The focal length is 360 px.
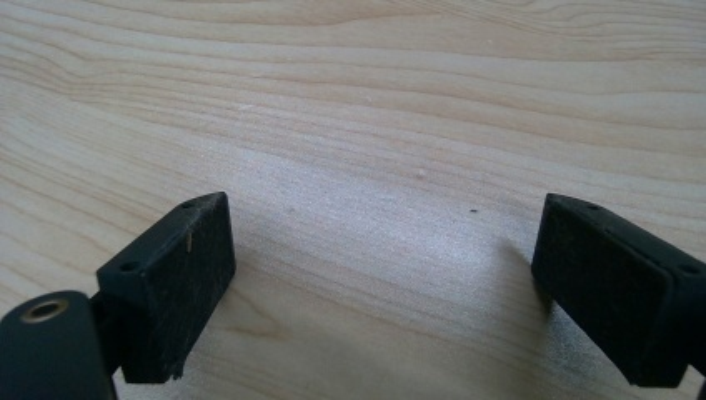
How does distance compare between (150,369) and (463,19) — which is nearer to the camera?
(150,369)

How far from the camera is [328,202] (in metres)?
0.108

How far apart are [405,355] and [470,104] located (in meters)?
0.085

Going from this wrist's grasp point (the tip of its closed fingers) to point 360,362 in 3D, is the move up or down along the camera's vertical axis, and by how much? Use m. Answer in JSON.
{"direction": "down", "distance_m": 0.033}

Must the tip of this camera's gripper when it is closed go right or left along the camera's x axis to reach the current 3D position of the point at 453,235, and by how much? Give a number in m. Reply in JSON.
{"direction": "right", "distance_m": 0.020}

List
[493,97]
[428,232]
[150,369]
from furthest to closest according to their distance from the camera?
[493,97] > [428,232] > [150,369]

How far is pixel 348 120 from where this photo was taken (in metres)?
0.122

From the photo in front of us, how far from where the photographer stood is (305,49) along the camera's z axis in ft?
0.451

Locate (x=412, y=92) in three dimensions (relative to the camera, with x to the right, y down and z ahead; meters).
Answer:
(0.021, -0.038, 0.127)

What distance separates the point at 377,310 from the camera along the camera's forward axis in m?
0.094

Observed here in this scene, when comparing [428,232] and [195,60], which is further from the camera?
[195,60]

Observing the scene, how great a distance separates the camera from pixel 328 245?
102 millimetres

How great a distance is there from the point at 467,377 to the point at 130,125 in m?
0.127

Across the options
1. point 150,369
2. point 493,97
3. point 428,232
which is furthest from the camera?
point 493,97

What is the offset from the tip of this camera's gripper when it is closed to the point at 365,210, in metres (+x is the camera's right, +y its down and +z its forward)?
(-0.005, -0.003, -0.006)

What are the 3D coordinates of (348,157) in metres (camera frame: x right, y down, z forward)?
(-0.001, -0.013, 0.115)

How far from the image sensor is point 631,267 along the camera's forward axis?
6.1cm

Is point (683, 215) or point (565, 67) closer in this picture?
point (683, 215)

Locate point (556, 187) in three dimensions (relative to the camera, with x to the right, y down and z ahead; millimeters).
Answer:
(63, -4, 110)

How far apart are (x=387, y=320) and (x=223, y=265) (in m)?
0.043

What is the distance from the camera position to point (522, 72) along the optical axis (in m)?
0.132

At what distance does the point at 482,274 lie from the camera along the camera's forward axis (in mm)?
98

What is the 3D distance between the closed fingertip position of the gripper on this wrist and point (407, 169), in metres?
0.018

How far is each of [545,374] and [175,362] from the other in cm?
8.2

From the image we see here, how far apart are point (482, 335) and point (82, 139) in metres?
0.137

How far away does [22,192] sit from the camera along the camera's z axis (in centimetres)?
11.0

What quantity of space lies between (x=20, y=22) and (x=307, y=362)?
0.571 ft
